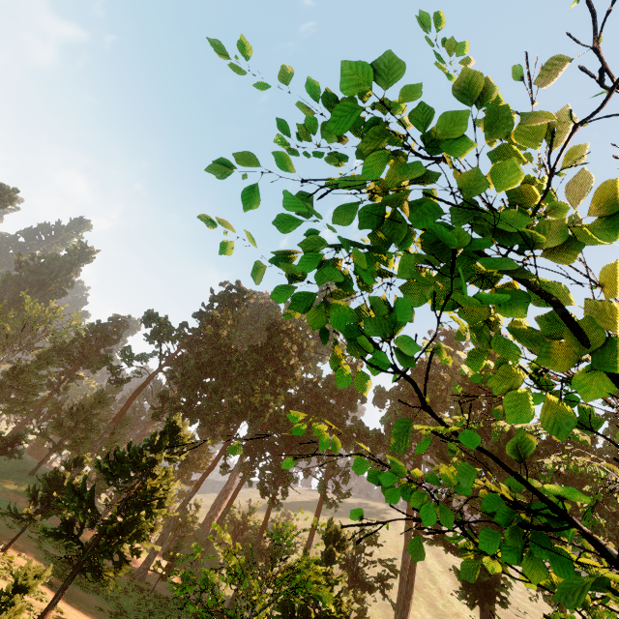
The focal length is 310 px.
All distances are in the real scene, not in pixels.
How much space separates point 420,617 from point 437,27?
2153 inches

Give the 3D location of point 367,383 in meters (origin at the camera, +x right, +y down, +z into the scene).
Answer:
(0.58, 0.75, 3.12)

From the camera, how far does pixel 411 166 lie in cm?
206

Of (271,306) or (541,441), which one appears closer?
(541,441)

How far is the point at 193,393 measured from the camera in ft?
121

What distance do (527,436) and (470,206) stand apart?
232 cm

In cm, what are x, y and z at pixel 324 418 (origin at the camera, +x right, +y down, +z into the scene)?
(192, 1395, 3969)

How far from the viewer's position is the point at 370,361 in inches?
118

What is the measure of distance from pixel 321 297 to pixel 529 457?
46.8 meters

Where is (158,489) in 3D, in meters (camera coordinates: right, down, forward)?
(-6.63, 7.90, 13.56)

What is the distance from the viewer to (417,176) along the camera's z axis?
2158 millimetres

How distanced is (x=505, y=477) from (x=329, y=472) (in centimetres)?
1779

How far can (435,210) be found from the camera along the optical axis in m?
2.36

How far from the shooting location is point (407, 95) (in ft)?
5.65

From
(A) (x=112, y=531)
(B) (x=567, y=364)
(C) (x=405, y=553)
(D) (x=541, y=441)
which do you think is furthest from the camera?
(C) (x=405, y=553)

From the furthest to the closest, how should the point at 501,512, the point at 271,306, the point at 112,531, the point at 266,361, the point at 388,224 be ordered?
the point at 271,306, the point at 266,361, the point at 112,531, the point at 501,512, the point at 388,224

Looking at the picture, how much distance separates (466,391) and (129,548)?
116ft

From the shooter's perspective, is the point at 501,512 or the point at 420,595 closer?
the point at 501,512

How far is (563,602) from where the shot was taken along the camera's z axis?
2.81 meters

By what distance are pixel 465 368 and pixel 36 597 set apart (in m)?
23.7

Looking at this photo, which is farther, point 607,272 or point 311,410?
point 311,410

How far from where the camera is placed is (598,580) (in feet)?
13.1

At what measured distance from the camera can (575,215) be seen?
3453mm
